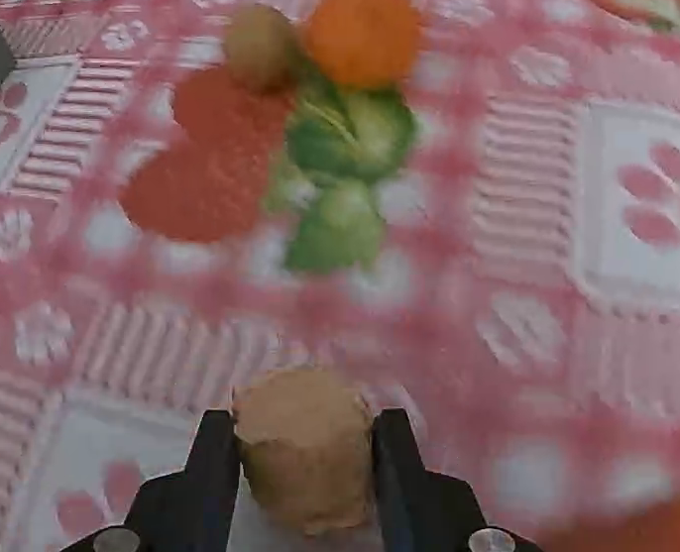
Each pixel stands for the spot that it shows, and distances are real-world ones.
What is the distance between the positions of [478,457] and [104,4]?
22.9 centimetres

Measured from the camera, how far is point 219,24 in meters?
0.21

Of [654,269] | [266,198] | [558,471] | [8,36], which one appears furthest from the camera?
[8,36]

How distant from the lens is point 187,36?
0.698 feet

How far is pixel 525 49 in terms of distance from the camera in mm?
191

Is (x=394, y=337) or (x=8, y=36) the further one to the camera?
(x=8, y=36)

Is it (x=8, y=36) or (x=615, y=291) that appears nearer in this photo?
(x=615, y=291)

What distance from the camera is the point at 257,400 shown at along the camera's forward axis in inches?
4.27

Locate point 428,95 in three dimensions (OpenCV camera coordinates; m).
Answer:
(0.028, -0.056, 0.185)

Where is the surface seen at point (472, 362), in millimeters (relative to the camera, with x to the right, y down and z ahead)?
(32, 21, 143)

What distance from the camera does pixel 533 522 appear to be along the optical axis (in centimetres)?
12.4

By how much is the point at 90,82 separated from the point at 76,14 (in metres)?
0.05

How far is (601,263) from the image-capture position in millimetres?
151

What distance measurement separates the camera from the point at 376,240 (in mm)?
162

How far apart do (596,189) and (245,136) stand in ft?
0.35

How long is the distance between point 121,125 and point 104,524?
12.9 centimetres

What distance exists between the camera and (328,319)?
0.15m
